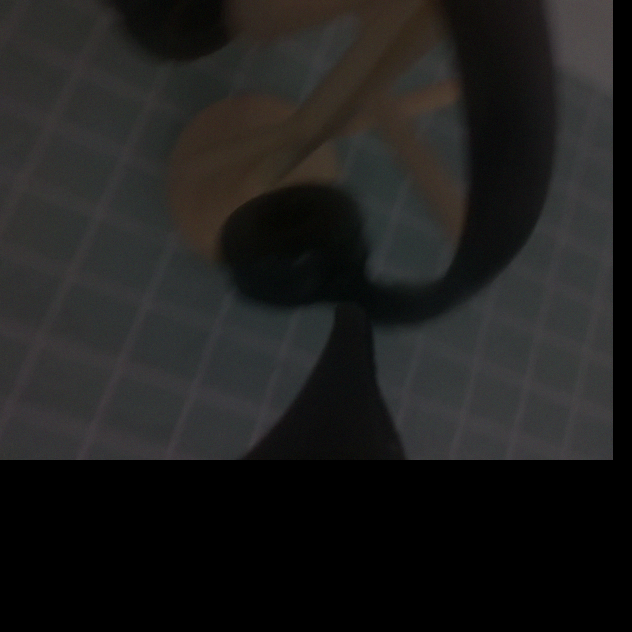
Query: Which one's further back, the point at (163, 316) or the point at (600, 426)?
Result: the point at (600, 426)
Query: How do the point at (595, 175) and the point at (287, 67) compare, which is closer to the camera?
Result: the point at (287, 67)
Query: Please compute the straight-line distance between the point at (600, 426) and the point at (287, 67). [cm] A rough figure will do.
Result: 36 centimeters
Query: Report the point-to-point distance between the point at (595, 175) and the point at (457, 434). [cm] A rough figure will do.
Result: 28 centimeters
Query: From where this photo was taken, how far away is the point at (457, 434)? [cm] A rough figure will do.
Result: 40 centimeters
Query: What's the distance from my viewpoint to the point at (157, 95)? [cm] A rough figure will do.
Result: 38 centimeters
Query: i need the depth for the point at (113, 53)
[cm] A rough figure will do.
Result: 38 centimeters
